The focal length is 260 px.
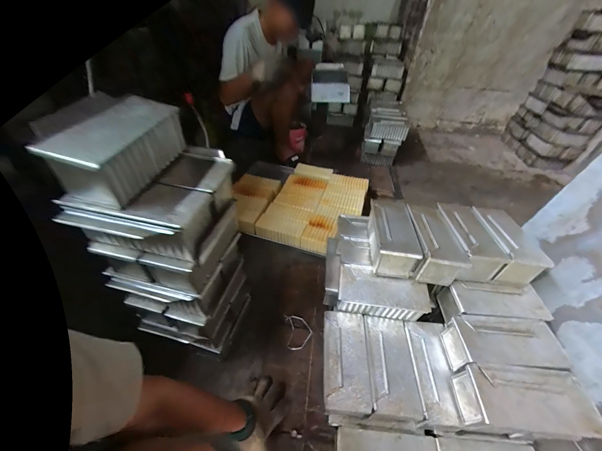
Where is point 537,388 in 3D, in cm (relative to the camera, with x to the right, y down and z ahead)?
(42.3, 29.1, 46.1)

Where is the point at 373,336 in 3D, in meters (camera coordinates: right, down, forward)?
(0.174, 0.265, 0.613)

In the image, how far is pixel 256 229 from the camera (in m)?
1.030

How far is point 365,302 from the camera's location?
588 millimetres

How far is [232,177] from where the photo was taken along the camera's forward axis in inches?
49.82

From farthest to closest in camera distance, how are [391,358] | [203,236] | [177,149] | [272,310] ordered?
[272,310] > [391,358] > [177,149] > [203,236]

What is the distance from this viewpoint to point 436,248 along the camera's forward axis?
1.894ft

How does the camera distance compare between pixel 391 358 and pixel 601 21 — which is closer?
pixel 391 358

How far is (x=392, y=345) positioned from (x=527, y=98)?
2196mm

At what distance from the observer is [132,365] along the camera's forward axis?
31.8cm

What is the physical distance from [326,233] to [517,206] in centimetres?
117.9

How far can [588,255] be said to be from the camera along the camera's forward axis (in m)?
0.615

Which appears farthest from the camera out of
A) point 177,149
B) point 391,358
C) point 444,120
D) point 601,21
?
point 444,120

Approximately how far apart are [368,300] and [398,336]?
12.5 cm

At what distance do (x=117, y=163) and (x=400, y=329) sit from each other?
662 millimetres

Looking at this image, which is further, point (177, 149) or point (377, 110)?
point (377, 110)

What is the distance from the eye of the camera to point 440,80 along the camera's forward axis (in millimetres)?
1868

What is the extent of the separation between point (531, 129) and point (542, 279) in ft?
5.250

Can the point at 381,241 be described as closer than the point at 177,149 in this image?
No

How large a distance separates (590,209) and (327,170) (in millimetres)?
968

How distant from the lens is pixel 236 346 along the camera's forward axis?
74.4cm

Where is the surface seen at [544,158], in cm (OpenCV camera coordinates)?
(159.1, -44.1, 168.6)

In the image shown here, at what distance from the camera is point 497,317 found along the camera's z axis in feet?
1.841
